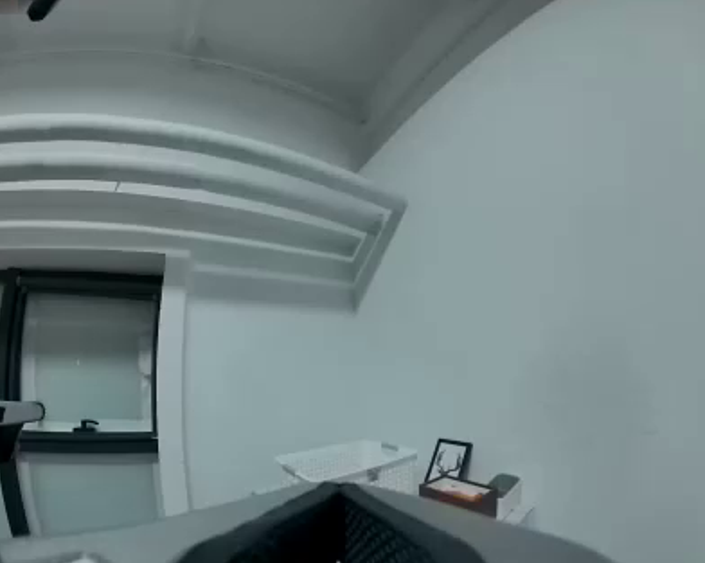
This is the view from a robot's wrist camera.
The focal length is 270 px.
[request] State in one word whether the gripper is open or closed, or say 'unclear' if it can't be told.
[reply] Unclear
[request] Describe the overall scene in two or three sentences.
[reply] The view looks up into the corner of a pale-walled room, with a dark-framed window on the left and a white ledge-like structure running above it. Near the bottom, a white perforated basket sits beside a framed picture of an antlered deer and a brown box. A dark object and a grey surface fill the bottom edge of the photo.
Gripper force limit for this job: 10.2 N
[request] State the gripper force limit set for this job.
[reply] 10.2 N
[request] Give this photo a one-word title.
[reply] Corner
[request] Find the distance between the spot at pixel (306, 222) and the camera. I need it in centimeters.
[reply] The camera is 154.9 cm from the spot at pixel (306, 222).
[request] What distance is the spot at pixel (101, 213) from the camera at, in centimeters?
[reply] Estimated at 109.1 cm.
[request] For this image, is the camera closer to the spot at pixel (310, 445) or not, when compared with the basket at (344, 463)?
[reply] no
